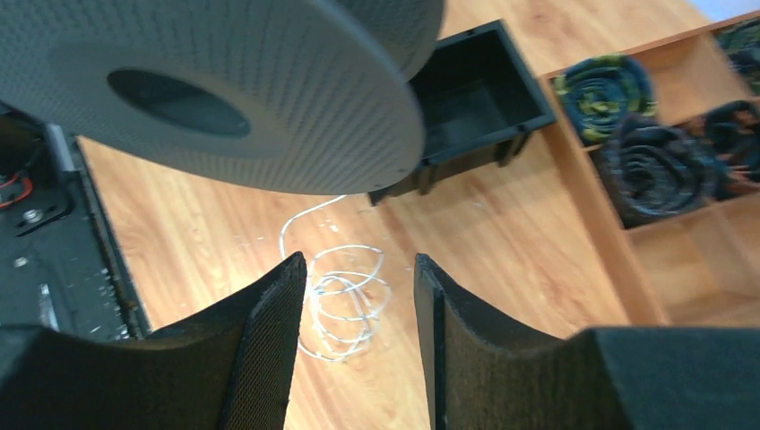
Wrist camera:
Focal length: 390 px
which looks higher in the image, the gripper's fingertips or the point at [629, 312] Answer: the gripper's fingertips
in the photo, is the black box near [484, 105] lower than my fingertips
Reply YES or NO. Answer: NO
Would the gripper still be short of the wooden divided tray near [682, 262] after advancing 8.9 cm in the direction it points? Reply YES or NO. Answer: YES
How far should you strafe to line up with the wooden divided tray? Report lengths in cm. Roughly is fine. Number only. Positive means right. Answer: +30
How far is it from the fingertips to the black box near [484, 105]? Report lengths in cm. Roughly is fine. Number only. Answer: 34
